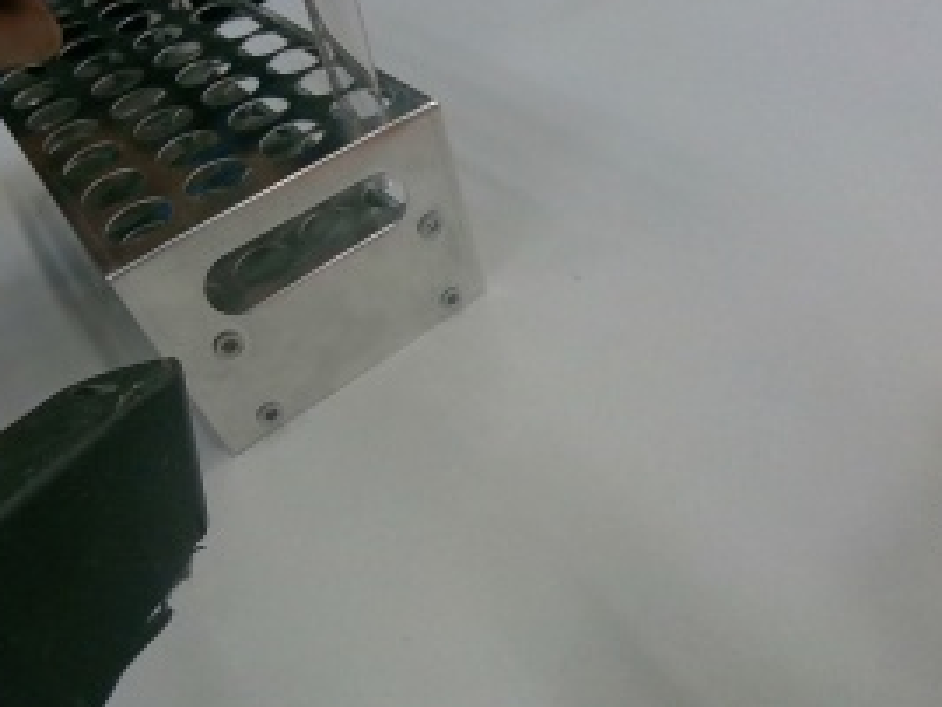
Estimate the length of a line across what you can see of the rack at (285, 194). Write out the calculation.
Actual size: about 9.2 cm
Edge pixels: (91, 261), (378, 73)
Size in the image = sqrt((378 - 91)^2 + (261 - 73)^2) = 343 px
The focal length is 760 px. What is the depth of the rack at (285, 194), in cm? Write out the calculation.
Depth = focal length * actual size / size in the image = 760 * 9.2 / 343 = 20.4 cm
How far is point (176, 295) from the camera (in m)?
0.199
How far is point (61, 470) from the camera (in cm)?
6.1
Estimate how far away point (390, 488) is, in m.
0.219
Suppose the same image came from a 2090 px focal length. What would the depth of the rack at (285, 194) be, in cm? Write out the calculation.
Depth = focal length * actual size / size in the image = 2090 * 9.2 / 343 = 56.1 cm
